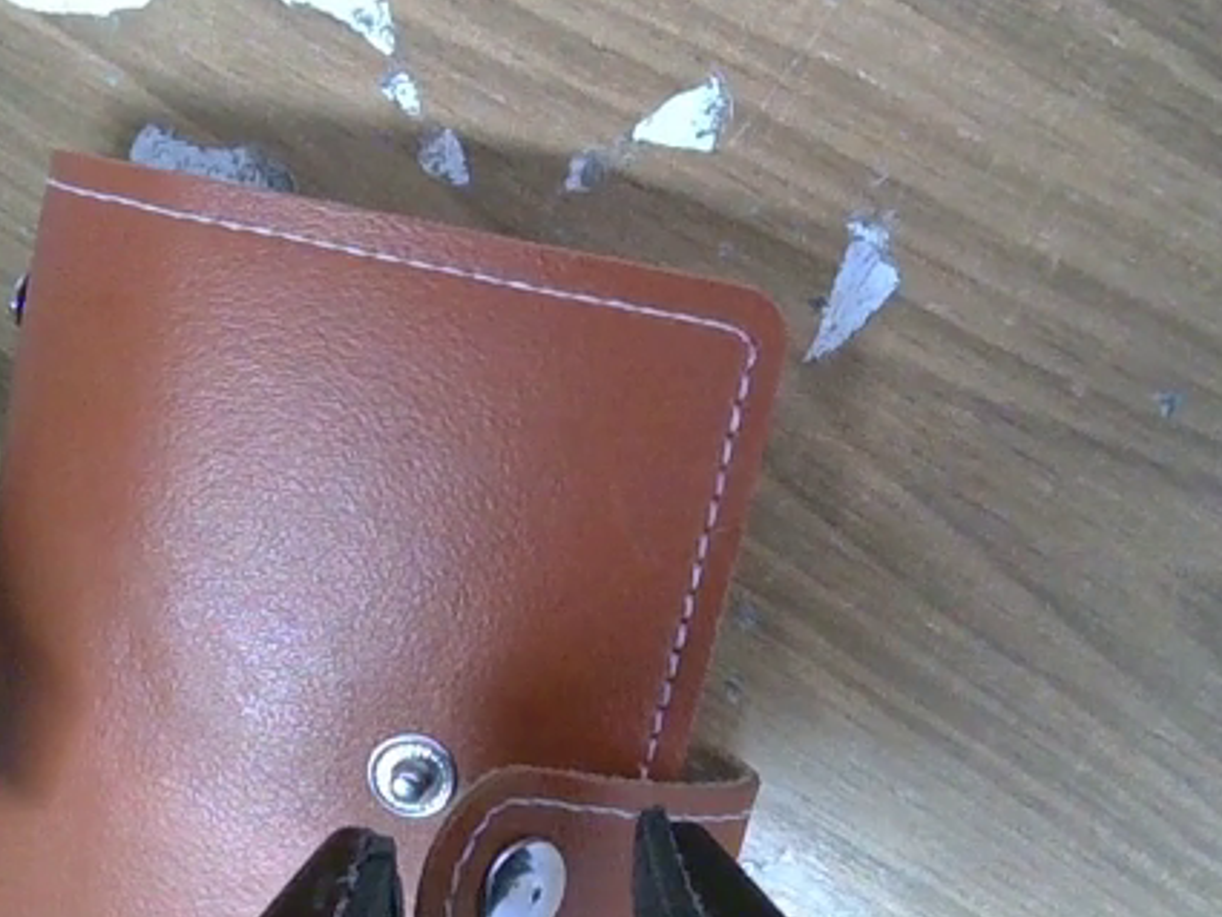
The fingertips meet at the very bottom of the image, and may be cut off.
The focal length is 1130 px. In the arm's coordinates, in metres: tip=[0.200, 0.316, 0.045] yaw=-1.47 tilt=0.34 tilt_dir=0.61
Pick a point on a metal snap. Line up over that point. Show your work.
Metal snap: at (524, 886)
Spot straight below the gripper: (532, 850)
Error right in the picture: about -0.001 m
Error up in the picture: about -0.004 m
Picture right, in the arm's axes = (cos(yaw), sin(yaw)) = (cos(-1.47), sin(-1.47)) = (0.101, -0.995)
Picture up, in the arm's axes = (-sin(yaw), cos(yaw)) = (0.995, 0.101)
Move = error right * picture right + error up * picture up = -0.001 * (0.101, -0.995) + (-0.004) * (0.995, 0.101) = (-0.004, 0.001) m
Goal = tip + move = (0.200, 0.316) + (-0.004, 0.001) = (0.196, 0.317) m
Length of the move = sqrt((-0.004)^2 + 0.001^2) = 0.004 m
Lined up to begin with (within 0.02 m)? 0.004 < 0.02, so yes
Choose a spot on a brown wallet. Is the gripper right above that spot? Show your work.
Brown wallet: at (366, 524)
Spot straight below the gripper: (532, 850)
Error right in the picture: about -0.017 m
Error up in the picture: about 0.029 m
Picture right, in the arm's axes = (cos(yaw), sin(yaw)) = (cos(-1.47), sin(-1.47)) = (0.101, -0.995)
Picture up, in the arm's axes = (-sin(yaw), cos(yaw)) = (0.995, 0.101)
Move = error right * picture right + error up * picture up = -0.017 * (0.101, -0.995) + 0.029 * (0.995, 0.101) = (0.027, 0.020) m
Goal = tip + move = (0.200, 0.316) + (0.027, 0.020) = (0.227, 0.336) m
Length of the move = sqrt(0.027^2 + 0.020^2) = 0.034 m
Lined up (within 0.02 m)? 0.034 >= 0.02, so no
